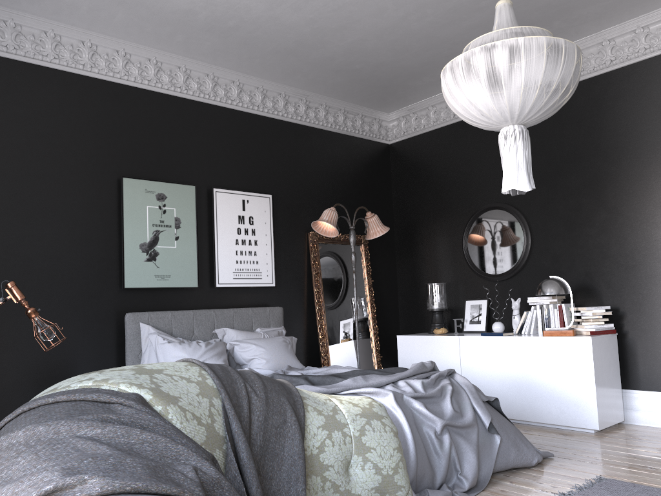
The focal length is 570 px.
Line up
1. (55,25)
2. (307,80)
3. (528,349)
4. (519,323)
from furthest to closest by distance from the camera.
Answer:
(307,80) > (519,323) > (528,349) > (55,25)

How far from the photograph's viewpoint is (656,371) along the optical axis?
214 inches

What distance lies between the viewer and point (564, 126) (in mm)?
6168

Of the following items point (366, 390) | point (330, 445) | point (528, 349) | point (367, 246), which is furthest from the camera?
point (367, 246)

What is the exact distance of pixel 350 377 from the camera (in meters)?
4.22

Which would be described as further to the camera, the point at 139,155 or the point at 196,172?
the point at 196,172

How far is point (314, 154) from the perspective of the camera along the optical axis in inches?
281

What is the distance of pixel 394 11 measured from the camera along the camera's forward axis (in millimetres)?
5204

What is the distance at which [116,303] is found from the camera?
5.34 m

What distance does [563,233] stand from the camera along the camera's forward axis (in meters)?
6.15

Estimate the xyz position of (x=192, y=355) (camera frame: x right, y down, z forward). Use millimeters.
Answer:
(-1221, 847, 5048)

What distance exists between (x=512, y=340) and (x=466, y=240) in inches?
63.0

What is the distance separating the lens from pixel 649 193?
5.51 metres

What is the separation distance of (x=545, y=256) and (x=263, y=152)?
3389 mm

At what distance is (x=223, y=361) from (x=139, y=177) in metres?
1.99

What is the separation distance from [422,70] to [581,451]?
4.27m

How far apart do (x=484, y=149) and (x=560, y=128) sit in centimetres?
96

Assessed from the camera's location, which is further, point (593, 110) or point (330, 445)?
point (593, 110)

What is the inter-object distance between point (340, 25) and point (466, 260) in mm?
3169

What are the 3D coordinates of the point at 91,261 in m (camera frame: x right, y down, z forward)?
(-2.18, 0.02, 5.23)

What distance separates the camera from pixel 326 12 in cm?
516

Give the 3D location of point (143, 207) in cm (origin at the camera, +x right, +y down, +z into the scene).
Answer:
(-181, -50, 555)

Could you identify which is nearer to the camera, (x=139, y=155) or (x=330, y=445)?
(x=330, y=445)
